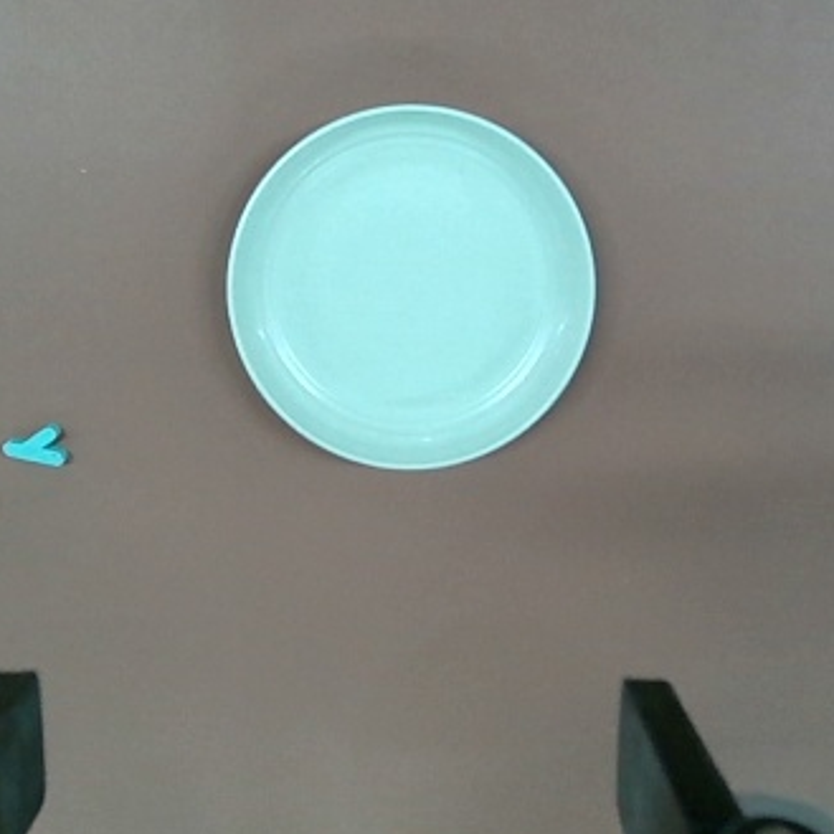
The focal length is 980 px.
How wide does the blue plate at <411, 262> measure?
(A) 38.7 cm
(B) 19.8 cm
(B)
depth from camera for the blue plate at <411, 262>
(A) 38.1 cm
(B) 26.4 cm
(C) 54.9 cm
(C)
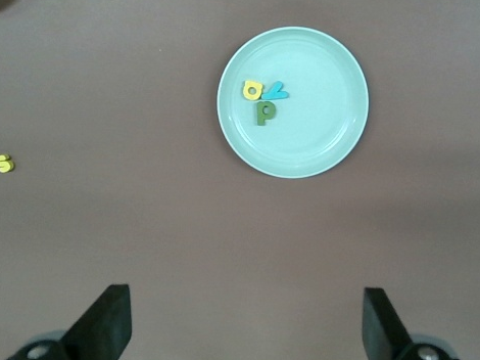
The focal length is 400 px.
depth from camera for the blue plate at <304, 135>
(A) 55.0 cm
(B) 22.9 cm
(C) 35.5 cm
(A)
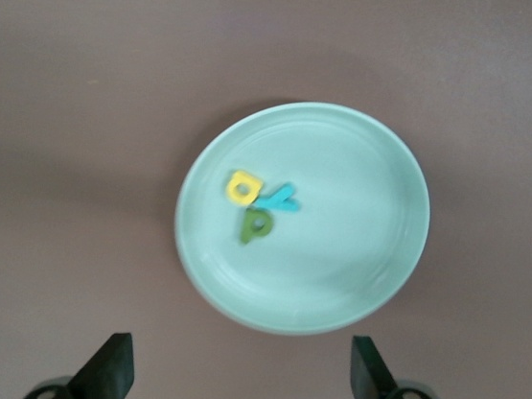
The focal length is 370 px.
depth from camera for the green plate at <332, 259>
(A) 20.5 cm
(B) 12.9 cm
(C) 32.7 cm
(D) 8.1 cm
(C)
